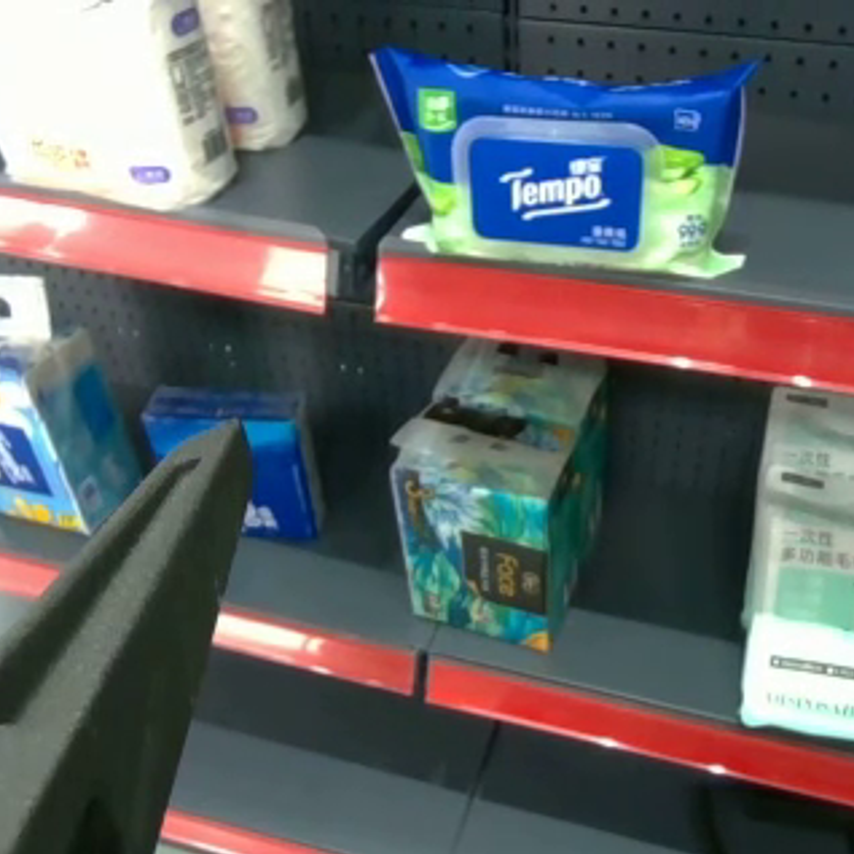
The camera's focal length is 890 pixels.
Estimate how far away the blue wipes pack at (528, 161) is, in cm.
49.0
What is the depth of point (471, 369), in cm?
76.2
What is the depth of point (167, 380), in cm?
102.0
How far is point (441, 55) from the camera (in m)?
0.72
